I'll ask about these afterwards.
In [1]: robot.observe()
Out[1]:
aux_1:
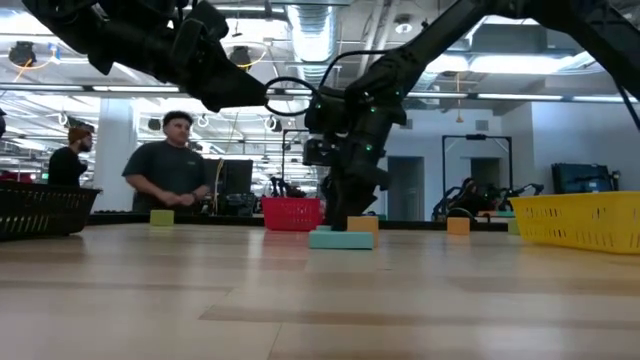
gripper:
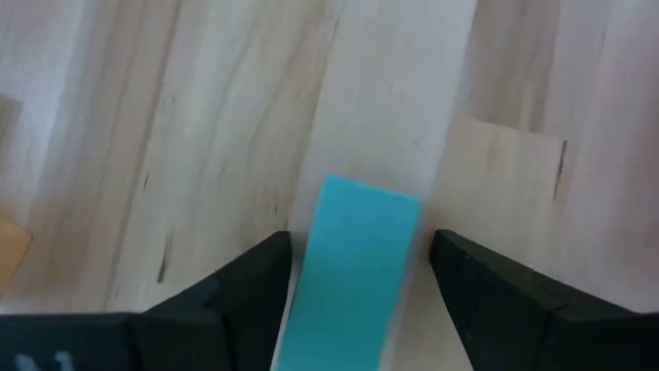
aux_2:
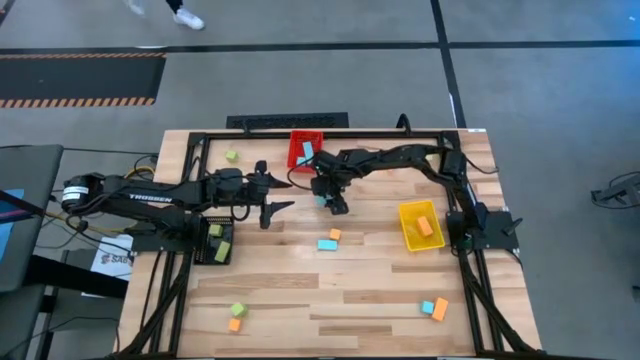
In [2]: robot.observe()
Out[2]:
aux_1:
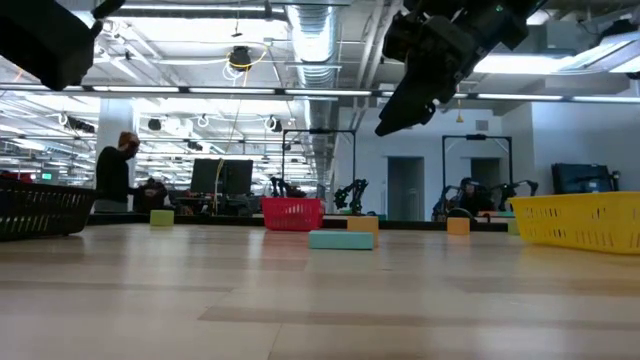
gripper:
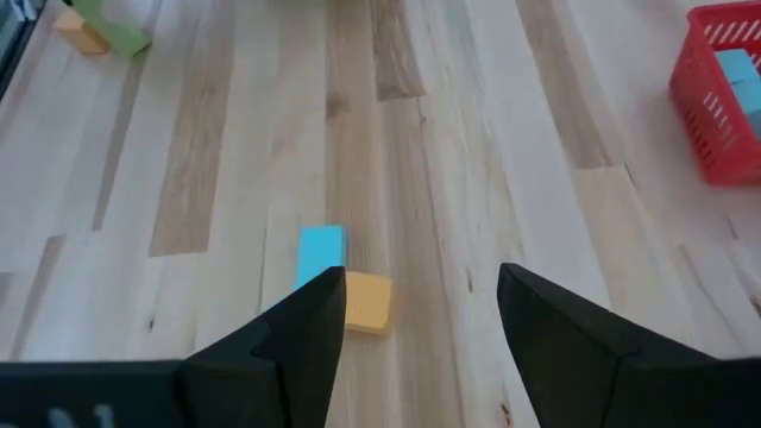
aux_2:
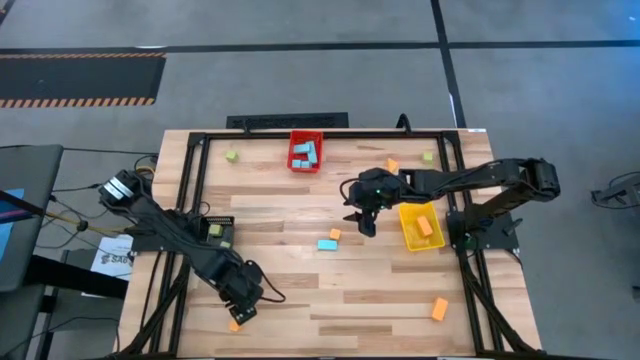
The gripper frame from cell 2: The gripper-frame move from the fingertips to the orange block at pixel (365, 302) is 2.2 centimetres to the left, 6.5 centimetres down and 8.9 centimetres forward.
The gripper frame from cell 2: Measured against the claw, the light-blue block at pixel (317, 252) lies left.
